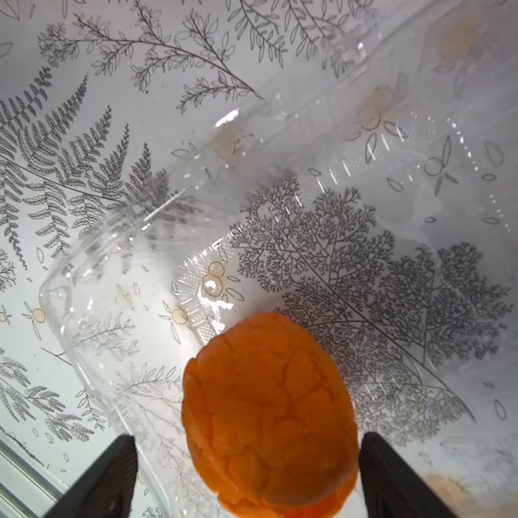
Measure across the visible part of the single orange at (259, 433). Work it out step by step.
Actual size ≈ 5.3 cm
Edge pixels: (194, 465), (347, 390)
Size in pixels = sqrt((347 - 194)^2 + (465 - 390)^2) = 170 px
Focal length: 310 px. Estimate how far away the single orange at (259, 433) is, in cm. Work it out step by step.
Depth = focal length * actual size / size in pixels = 310 * 5.3 / 170 = 9.7 cm
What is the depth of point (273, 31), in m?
0.13
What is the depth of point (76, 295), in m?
0.17
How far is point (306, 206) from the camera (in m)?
0.14
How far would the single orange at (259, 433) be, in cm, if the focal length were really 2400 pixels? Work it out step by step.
Depth = focal length * actual size / size in pixels = 2400 * 5.3 / 170 = 74.8 cm
